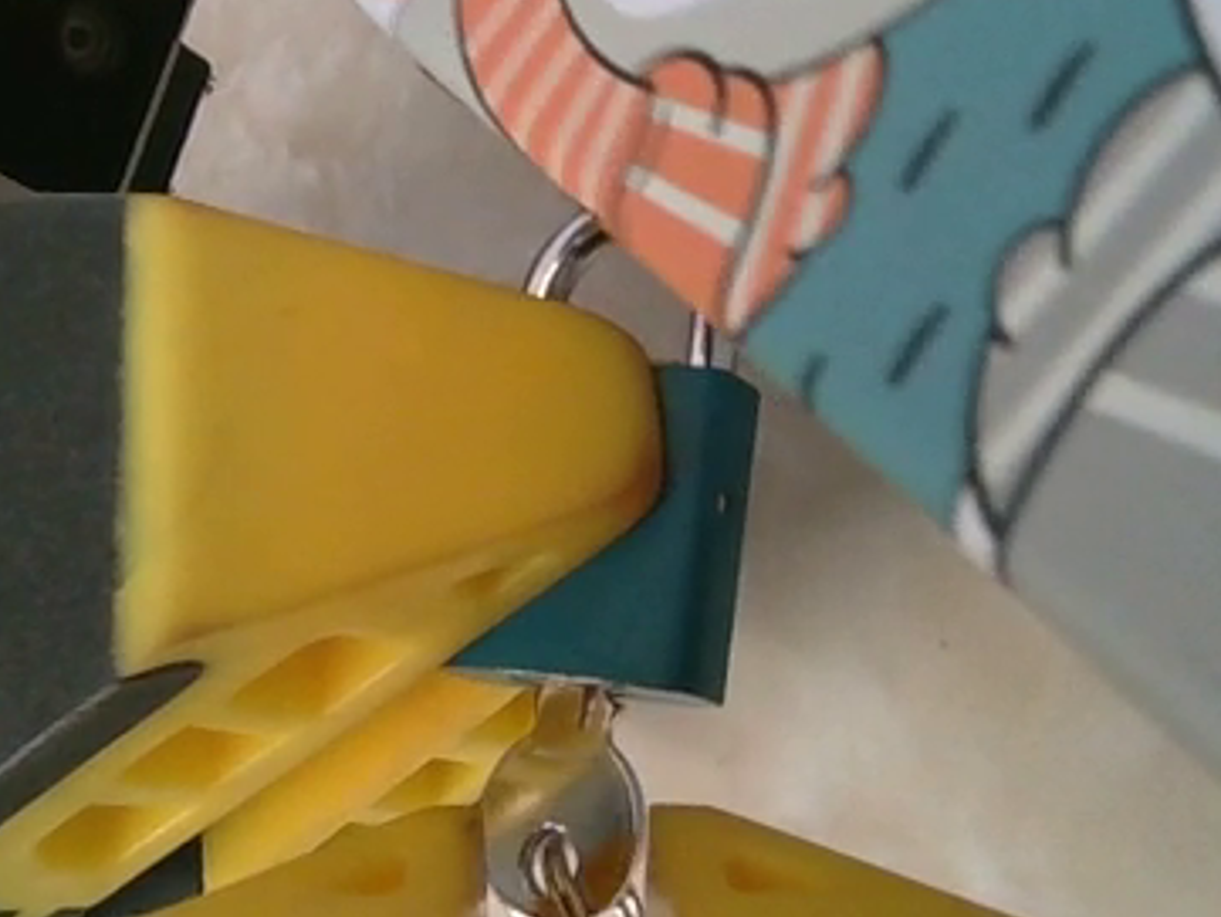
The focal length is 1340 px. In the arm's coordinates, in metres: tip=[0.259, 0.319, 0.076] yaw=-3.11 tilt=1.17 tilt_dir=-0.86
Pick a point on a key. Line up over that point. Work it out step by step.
Key: at (580, 803)
Where the gripper would land: (582, 872)
Gap right in the image ~ -0.002 m
Gap up in the image ~ 0.004 m
Image right, in the arm's axes = (cos(yaw), sin(yaw)) = (cos(-3.11), sin(-3.11)) = (-1.000, -0.032)
Image up, in the arm's axes = (-sin(yaw), cos(yaw)) = (0.032, -1.000)
Move = gap right * image right + gap up * image up = -0.002 * (-1.000, -0.032) + 0.004 * (0.032, -1.000) = (0.002, -0.004) m
Target = tip + move = (0.259, 0.319) + (0.002, -0.004) = (0.261, 0.315) m
Distance to move = sqrt(0.002**2 + (-0.004)**2) = 0.004 m
Lined up to begin with (within 0.02 m)? 0.004 < 0.02, so yes
